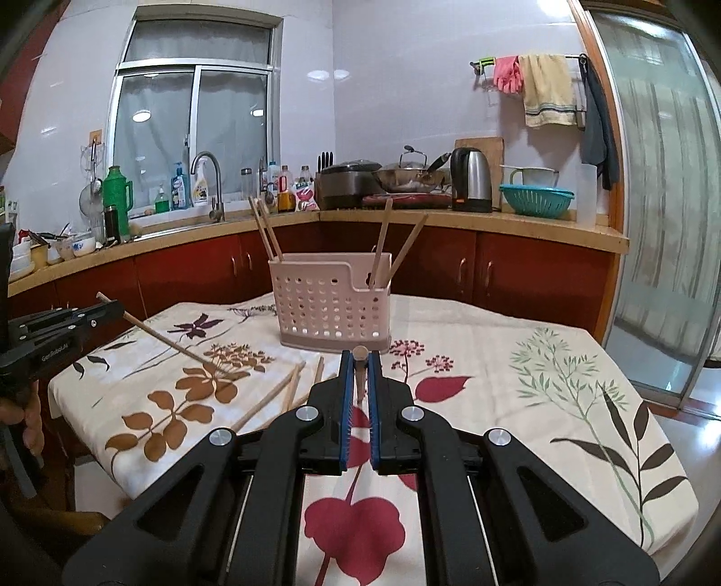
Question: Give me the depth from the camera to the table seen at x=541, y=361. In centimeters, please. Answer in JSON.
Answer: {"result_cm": 36.4}

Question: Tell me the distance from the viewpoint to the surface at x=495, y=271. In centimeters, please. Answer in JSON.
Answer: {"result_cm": 69.7}

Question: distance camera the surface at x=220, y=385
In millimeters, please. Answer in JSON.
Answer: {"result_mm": 349}

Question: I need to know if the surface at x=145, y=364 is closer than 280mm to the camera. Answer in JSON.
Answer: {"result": false}

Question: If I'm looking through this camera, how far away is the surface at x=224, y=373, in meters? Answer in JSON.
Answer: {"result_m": 0.378}

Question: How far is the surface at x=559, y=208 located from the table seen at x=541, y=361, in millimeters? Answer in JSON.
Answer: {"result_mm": 699}

